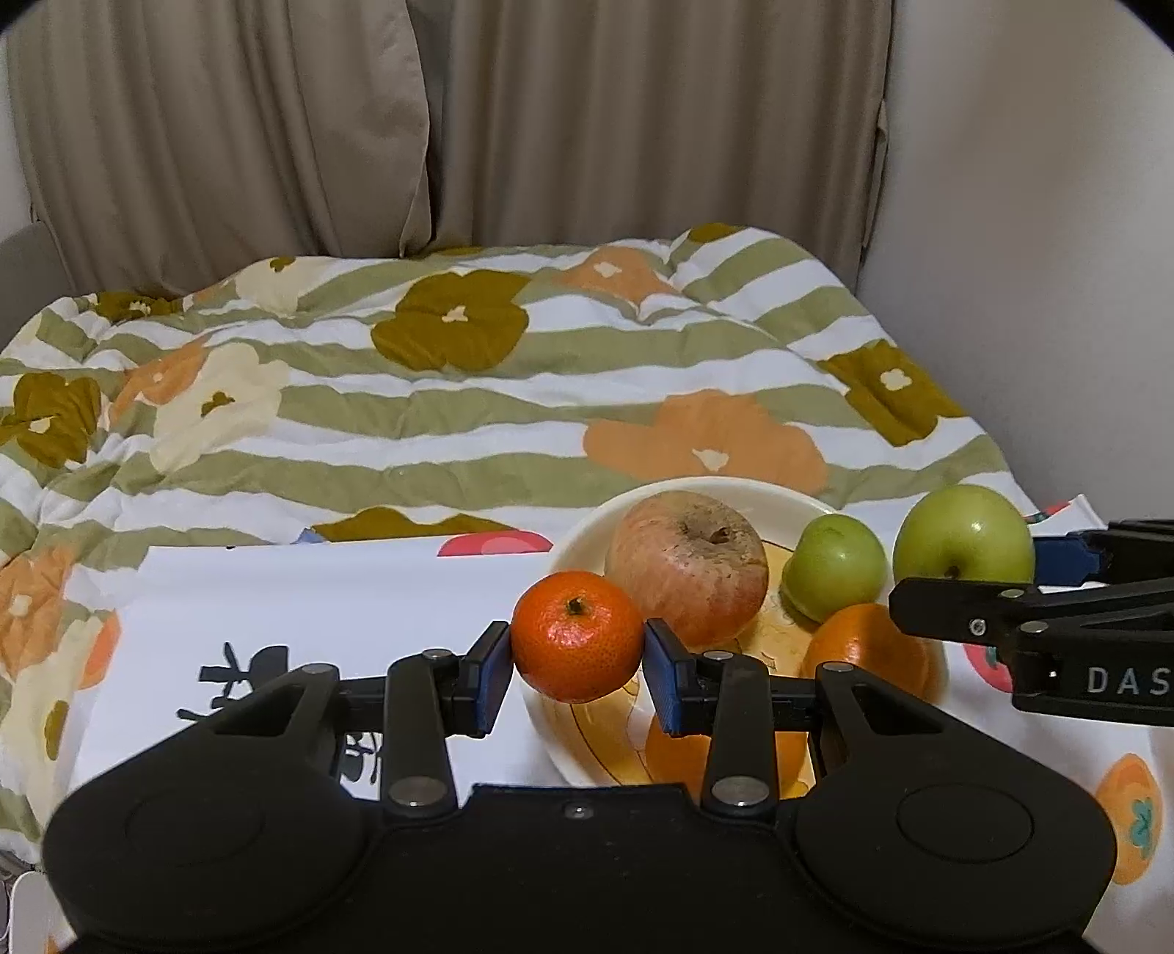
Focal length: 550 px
Sorting the image centre and the white cloth seen at (309, 610) by x descending, which comes first, the object or the centre?
a: the object
b: the centre
b
With a barrier placed midway between the small mandarin seen at (577, 635) and the small green apple seen at (833, 566), which side of it in the image, right or left, would the arm reach to grab the small mandarin seen at (577, 635)?
a: right
b: left
b
Which way should the camera pan to push the white cloth seen at (309, 610) out of the frame as quickly as possible: left or right?
a: left
b: right
b
